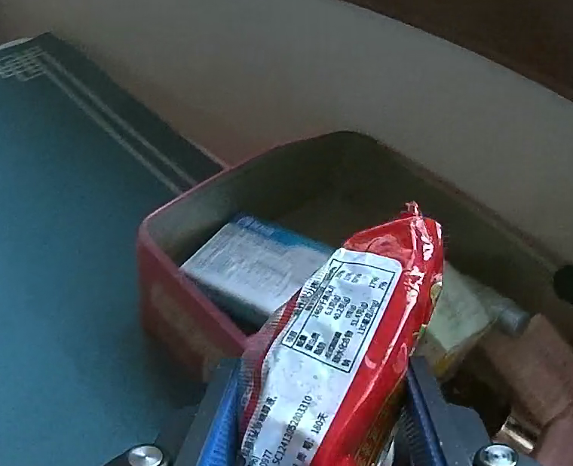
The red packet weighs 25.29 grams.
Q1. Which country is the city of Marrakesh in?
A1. Marrakesh is in Morocco.

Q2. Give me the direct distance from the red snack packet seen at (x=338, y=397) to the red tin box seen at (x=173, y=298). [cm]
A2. 11.5 centimeters

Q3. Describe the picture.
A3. A gripper holds a shiny red packet with a white printed label over an open container of boxes and other items, beside a teal surface.

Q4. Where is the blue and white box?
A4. inside the open container

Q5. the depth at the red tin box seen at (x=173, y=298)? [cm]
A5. 19.1 centimeters

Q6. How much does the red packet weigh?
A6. The red packet weighs 25.29 grams.

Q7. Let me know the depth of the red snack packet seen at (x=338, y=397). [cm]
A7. 9.2 centimeters

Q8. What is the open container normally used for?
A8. It is used for holding and storing items.

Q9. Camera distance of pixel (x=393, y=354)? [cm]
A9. 10.0 centimeters

